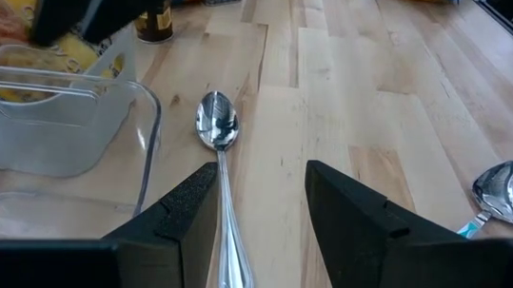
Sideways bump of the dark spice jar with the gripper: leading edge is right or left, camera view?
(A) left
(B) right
(A)
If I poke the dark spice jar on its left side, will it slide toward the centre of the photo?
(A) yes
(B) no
(A)
